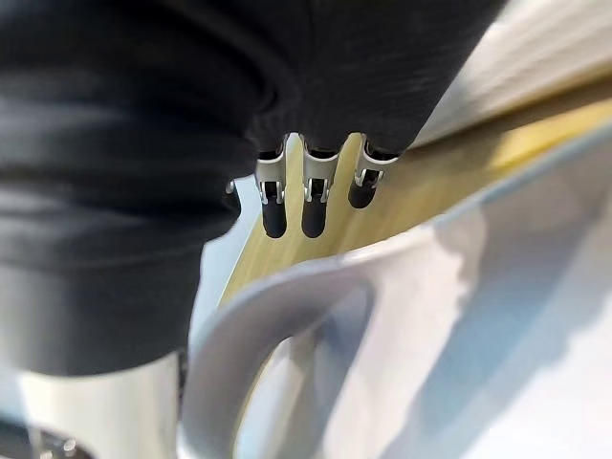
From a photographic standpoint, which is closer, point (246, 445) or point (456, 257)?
point (456, 257)

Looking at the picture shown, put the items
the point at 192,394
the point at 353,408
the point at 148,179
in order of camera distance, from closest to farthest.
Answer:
the point at 148,179
the point at 192,394
the point at 353,408

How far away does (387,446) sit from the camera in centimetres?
12.9

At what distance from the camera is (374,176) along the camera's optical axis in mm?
127

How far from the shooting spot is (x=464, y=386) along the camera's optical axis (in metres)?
0.13

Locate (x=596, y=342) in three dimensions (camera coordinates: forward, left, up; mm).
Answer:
(104, -110, -37)

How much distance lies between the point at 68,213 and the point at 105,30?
0.03 meters

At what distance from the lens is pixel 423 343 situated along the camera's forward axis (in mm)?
140

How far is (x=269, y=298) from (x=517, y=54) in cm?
13.7

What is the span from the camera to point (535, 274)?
125 millimetres

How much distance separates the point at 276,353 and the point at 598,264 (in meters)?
0.16

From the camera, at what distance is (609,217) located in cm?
11.0

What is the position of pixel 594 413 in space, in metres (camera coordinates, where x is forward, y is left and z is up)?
(0.096, -0.103, -0.059)

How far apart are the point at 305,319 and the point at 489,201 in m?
0.11

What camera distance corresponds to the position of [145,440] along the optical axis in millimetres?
55

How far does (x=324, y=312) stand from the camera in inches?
6.46

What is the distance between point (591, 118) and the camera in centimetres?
10.3

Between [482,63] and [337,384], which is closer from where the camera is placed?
[482,63]

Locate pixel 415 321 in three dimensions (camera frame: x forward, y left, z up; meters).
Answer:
(0.144, -0.059, -0.040)

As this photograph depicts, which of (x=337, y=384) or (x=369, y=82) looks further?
(x=337, y=384)

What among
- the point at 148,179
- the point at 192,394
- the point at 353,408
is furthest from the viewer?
the point at 353,408

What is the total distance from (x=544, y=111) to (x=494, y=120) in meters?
0.02

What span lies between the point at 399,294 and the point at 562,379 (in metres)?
0.07
